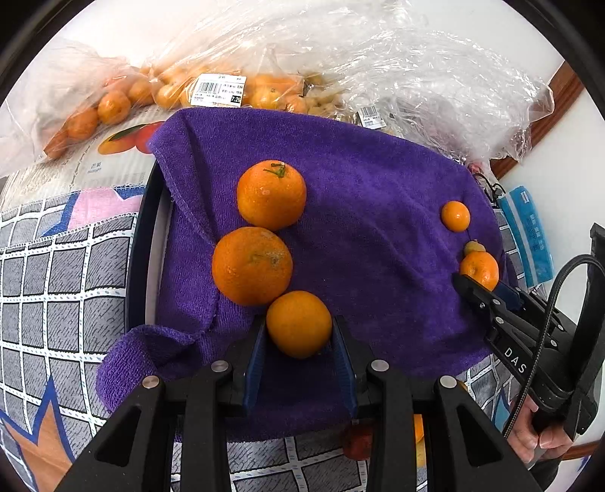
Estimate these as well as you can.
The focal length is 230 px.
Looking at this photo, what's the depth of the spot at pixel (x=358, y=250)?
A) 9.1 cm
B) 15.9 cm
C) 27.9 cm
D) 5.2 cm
B
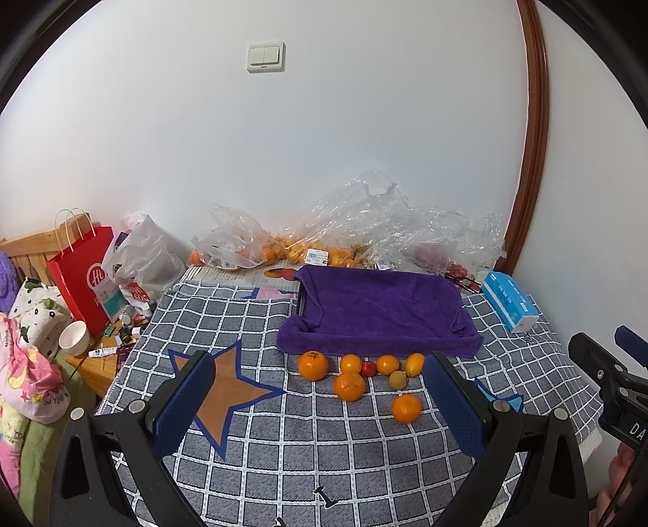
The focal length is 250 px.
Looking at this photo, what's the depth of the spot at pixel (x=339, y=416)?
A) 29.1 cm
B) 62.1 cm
A
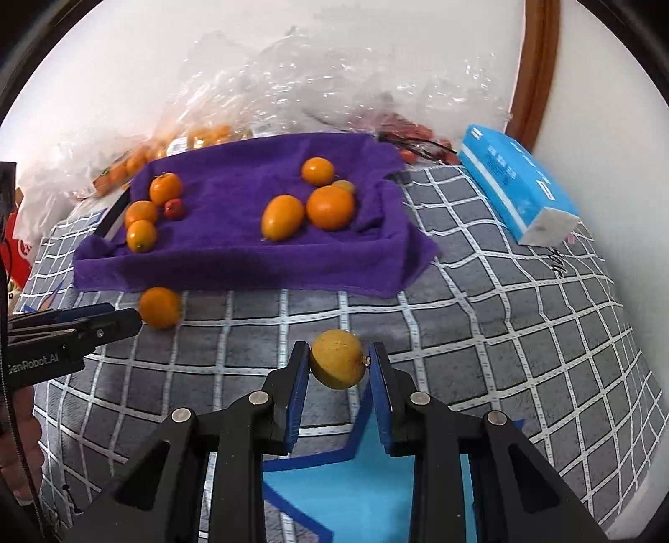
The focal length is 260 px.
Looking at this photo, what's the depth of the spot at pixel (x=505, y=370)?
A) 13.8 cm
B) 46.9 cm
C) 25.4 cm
A
